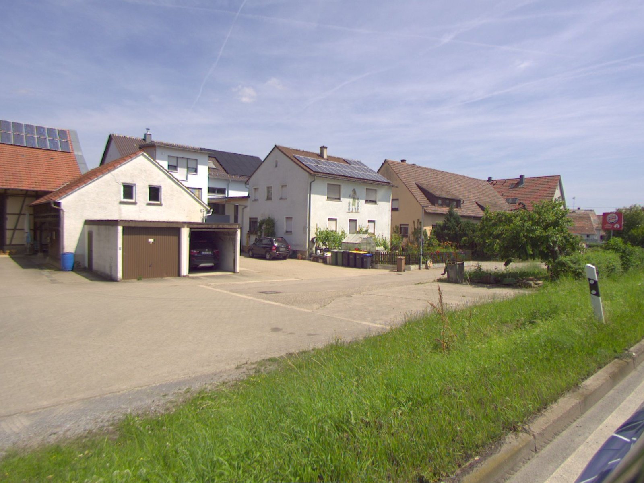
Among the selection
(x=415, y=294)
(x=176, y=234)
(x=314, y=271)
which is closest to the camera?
(x=415, y=294)

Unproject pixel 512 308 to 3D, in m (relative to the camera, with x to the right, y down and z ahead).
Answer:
(4.31, 1.45, 9.27)

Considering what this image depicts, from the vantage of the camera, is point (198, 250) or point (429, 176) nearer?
point (198, 250)

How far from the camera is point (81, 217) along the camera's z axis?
812 inches

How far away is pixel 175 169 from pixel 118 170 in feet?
47.7

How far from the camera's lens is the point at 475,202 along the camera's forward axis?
5185 cm

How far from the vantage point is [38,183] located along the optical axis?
27.9 metres

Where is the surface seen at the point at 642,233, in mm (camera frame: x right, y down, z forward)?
(29385, -724, 38107)

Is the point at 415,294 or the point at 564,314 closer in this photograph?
the point at 564,314

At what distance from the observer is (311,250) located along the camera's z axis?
31.9m

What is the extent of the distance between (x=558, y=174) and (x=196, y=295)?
7049cm

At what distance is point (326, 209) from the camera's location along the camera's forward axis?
3282 centimetres

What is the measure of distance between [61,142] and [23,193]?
6.58 m

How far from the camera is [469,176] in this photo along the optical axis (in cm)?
5859

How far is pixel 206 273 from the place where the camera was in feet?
64.5

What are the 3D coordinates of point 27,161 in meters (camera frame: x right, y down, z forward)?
(-22.47, -5.88, 29.42)

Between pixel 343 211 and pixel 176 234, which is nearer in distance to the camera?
pixel 176 234

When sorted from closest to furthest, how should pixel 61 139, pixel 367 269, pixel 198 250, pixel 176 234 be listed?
pixel 176 234 < pixel 198 250 < pixel 367 269 < pixel 61 139

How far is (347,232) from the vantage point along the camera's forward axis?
34.6 m

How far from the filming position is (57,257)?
20.5 meters

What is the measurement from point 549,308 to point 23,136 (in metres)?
38.2

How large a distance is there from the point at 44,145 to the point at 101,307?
2866 centimetres

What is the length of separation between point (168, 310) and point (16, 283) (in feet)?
31.4
